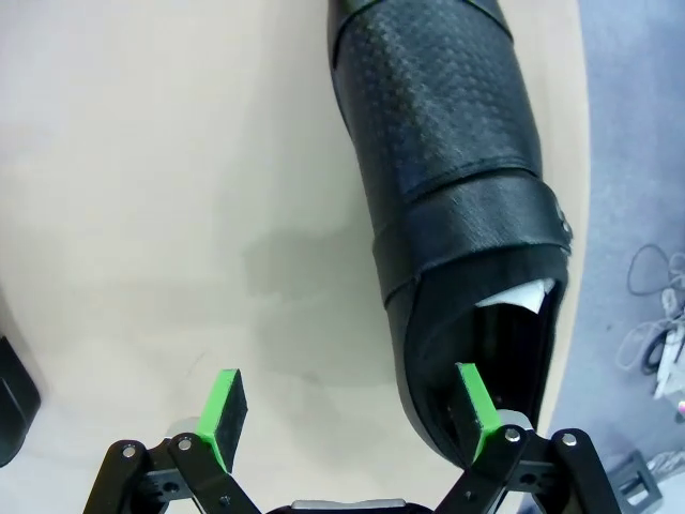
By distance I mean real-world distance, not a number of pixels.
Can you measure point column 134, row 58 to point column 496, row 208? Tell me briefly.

My estimate is 17.6 cm.

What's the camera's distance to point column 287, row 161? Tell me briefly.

About 18.1 cm.

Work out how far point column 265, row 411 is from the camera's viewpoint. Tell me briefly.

Looks like 24.6 cm.

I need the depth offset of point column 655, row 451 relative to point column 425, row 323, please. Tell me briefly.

178.9 cm behind.

